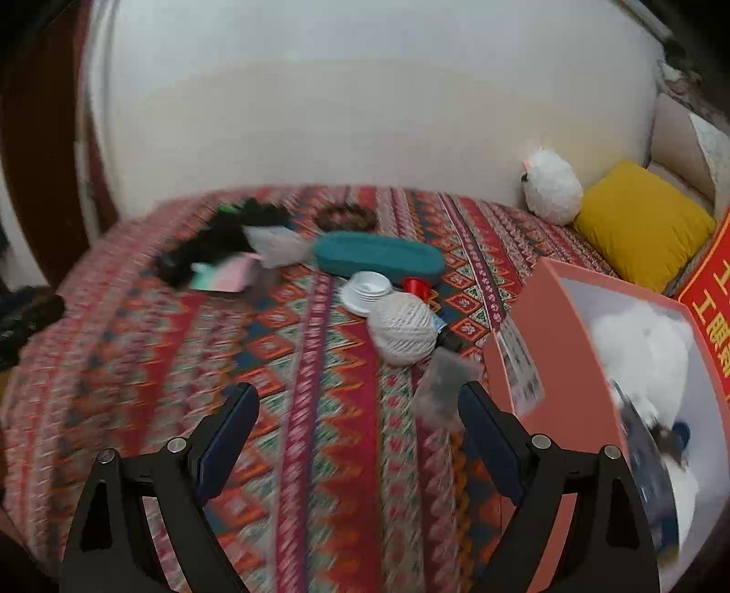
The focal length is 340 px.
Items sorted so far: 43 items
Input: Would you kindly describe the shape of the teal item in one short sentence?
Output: The teal item is long with rounded ends.
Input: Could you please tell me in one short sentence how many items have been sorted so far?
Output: So far, 43 items have been sorted.
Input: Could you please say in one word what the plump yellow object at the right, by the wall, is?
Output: Cushion
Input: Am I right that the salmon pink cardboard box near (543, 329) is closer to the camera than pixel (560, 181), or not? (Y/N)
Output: Y
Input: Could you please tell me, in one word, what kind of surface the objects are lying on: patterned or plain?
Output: Patterned
